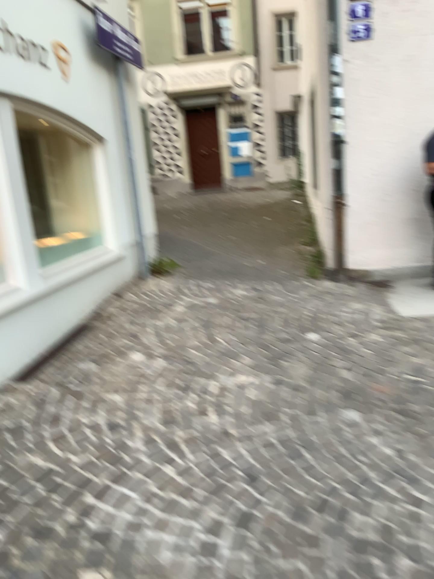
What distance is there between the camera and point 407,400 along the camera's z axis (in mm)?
2789

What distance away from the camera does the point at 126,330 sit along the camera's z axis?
13.1ft

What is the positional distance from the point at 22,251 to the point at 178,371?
4.65 feet

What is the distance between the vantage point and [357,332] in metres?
3.72

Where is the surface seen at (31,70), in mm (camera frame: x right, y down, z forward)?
(-1374, -1605, 3520)

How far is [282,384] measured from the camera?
3025 millimetres

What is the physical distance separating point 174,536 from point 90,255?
3231 mm

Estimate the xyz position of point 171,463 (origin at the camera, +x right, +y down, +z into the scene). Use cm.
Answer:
(-22, 85, 231)

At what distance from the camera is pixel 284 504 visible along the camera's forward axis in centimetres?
203

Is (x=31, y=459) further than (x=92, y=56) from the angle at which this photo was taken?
No

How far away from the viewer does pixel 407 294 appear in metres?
4.61

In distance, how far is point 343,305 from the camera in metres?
4.36

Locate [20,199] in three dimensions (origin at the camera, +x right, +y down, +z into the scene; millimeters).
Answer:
(-1400, -629, 3381)

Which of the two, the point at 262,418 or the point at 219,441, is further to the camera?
the point at 262,418

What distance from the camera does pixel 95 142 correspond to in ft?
15.6

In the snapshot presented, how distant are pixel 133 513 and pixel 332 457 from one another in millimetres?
978

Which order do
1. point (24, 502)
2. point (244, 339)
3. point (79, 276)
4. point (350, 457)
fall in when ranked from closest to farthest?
1. point (24, 502)
2. point (350, 457)
3. point (244, 339)
4. point (79, 276)

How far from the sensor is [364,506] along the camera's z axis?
6.60 ft

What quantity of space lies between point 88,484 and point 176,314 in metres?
2.26

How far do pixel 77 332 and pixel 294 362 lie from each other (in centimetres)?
185

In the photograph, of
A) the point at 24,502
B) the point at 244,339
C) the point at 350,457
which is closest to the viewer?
the point at 24,502

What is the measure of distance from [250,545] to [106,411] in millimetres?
1249

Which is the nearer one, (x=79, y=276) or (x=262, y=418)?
(x=262, y=418)
